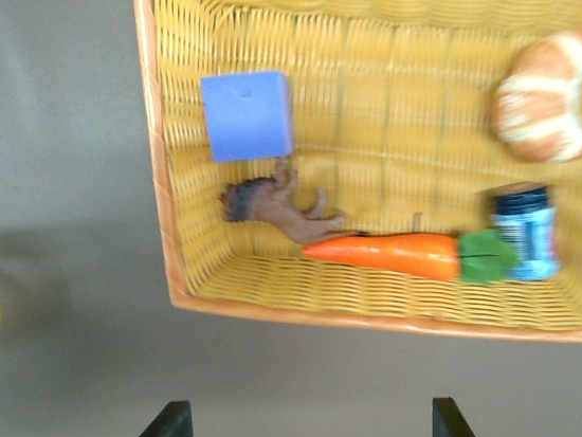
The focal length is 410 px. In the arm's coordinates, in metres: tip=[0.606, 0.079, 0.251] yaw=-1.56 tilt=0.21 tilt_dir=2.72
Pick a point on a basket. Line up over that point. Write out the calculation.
Basket: pixel (394, 78)
Where the gripper would land: (348, 246)
Offset right in the picture ≈ 0.039 m
Offset up in the picture ≈ 0.145 m
Picture right, in the arm's axes = (cos(yaw), sin(yaw)) = (cos(-1.56), sin(-1.56)) = (0.011, -1.000)
Picture up, in the arm's axes = (-sin(yaw), cos(yaw)) = (1.000, 0.011)
Move = offset right * picture right + offset up * picture up = 0.039 * (0.011, -1.000) + 0.145 * (1.000, 0.011) = (0.145, -0.037) m
Target = tip + move = (0.606, 0.079) + (0.145, -0.037) = (0.751, 0.042) m
Length of the move = sqrt(0.145^2 + (-0.037)^2) = 0.150 m
Already lined up (within 0.02 m)? 0.150 >= 0.02, so no
